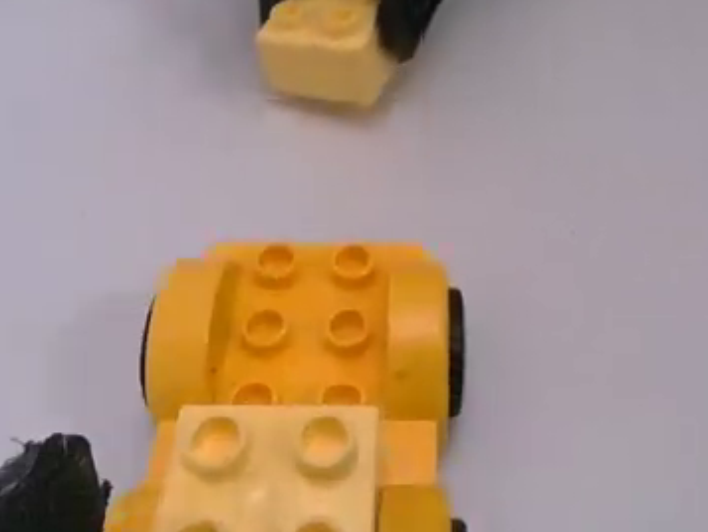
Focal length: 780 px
**Question:** Need to move the gripper toward the curved orange-yellow plastic block at <258, 324> — which way sideways should it go?
**Answer:** left

**Question:** Is advancing the gripper 3.3 centimeters enough to take its fingertips past the curved orange-yellow plastic block at <258, 324>? Answer yes or no.
**Answer:** no

